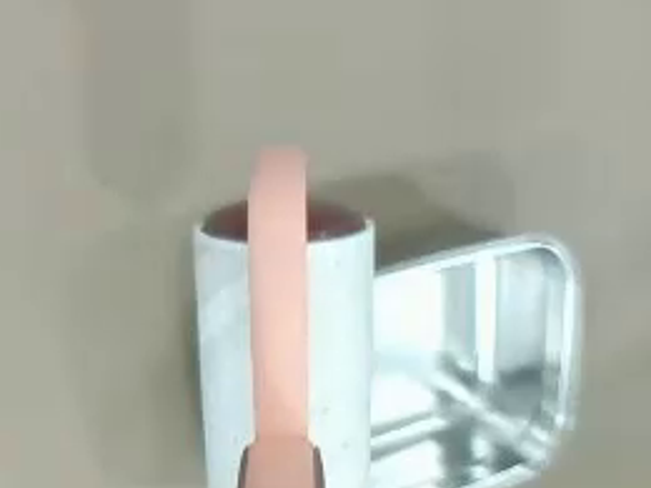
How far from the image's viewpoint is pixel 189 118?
38.0 centimetres

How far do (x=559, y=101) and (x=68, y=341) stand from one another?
277 millimetres

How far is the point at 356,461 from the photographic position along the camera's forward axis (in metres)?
0.217

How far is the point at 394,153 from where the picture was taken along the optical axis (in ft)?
1.418

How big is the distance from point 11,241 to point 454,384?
0.816 feet

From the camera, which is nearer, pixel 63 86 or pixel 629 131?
pixel 63 86

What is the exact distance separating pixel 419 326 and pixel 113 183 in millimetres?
178

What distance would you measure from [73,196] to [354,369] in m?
0.196

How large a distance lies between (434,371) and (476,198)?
9.4 cm

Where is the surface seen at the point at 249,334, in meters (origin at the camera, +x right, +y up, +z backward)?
(-0.017, -0.020, -0.202)

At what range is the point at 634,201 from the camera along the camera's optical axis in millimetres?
515

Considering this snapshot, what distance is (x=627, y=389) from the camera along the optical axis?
55.8 cm

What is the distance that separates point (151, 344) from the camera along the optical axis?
0.400m

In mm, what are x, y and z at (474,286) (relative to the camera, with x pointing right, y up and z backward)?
(78, -21, -471)

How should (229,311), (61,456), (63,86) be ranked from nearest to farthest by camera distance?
(229,311) < (63,86) < (61,456)

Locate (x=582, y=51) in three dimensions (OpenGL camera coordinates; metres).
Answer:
(0.137, 0.105, -0.468)

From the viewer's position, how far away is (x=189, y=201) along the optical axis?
391mm

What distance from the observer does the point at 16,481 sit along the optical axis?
38.6 centimetres

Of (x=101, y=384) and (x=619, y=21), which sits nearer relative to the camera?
(x=101, y=384)

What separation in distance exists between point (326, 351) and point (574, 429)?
1.261ft

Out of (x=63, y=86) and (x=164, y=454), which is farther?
(x=164, y=454)

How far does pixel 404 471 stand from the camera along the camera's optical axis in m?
0.449

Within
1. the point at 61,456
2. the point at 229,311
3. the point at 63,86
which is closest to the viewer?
the point at 229,311
